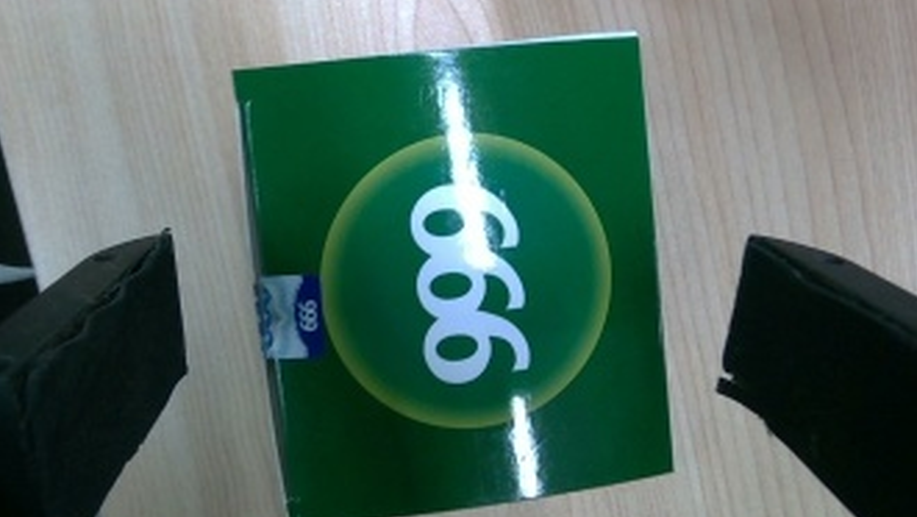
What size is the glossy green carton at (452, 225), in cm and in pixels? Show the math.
Real size ≈ 8.3 cm
Opposite edges: (435, 53), (482, 504)
Apparent size = √((482 - 435)² + (504 - 53)²) = 453 px
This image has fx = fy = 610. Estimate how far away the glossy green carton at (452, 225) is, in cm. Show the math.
Depth = focal length × real size / apparent size = 610 × 8.3 / 453 = 11.2 cm
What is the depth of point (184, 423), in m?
0.181
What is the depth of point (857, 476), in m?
0.069
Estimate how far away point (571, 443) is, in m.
0.113
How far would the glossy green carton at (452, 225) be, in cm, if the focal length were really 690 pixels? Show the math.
Depth = focal length × real size / apparent size = 690 × 8.3 / 453 = 12.6 cm
